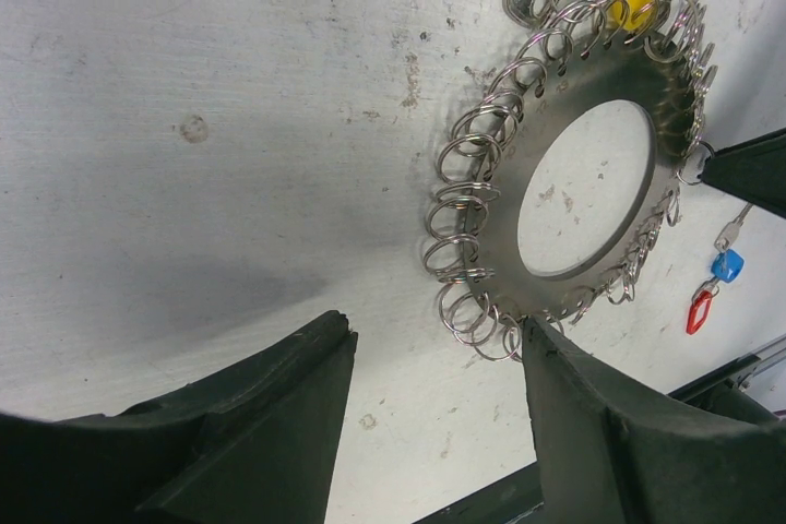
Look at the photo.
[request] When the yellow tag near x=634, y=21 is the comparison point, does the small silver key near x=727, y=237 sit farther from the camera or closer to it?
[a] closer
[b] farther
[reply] b
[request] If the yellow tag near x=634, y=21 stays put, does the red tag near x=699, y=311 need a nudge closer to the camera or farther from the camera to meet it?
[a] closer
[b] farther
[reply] a
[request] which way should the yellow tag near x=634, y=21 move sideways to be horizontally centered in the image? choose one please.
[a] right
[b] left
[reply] b
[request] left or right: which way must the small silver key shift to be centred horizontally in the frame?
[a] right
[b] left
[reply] b
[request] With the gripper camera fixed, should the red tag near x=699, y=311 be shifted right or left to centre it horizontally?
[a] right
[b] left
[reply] b
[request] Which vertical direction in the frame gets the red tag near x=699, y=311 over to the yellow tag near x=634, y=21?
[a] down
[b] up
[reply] b
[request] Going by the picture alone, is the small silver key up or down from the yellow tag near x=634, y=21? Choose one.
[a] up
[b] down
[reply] b
